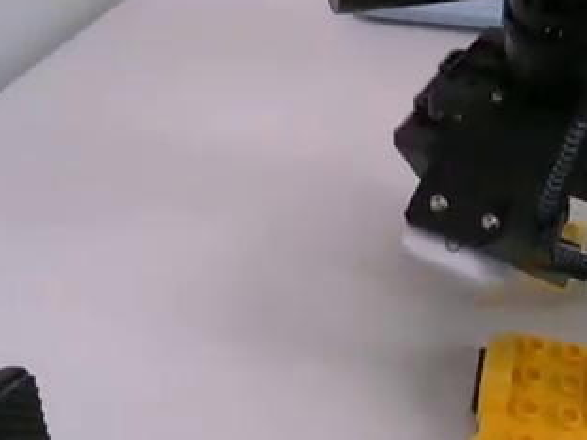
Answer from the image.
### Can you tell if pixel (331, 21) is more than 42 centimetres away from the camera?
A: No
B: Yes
B

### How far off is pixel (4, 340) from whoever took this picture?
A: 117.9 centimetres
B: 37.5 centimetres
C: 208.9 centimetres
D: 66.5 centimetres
B

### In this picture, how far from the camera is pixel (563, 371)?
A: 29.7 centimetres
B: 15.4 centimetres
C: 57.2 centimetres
A

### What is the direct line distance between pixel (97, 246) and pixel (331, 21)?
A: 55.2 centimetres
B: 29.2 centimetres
B

